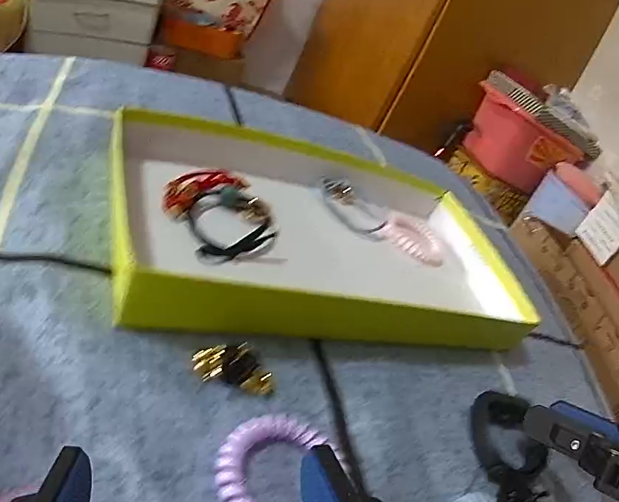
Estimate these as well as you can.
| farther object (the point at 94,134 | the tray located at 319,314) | the point at 94,134 |
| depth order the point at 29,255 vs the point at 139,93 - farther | the point at 139,93 |
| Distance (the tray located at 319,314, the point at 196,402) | 69 mm |
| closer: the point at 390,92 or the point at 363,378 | the point at 363,378 |
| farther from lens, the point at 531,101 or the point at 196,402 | the point at 531,101 |
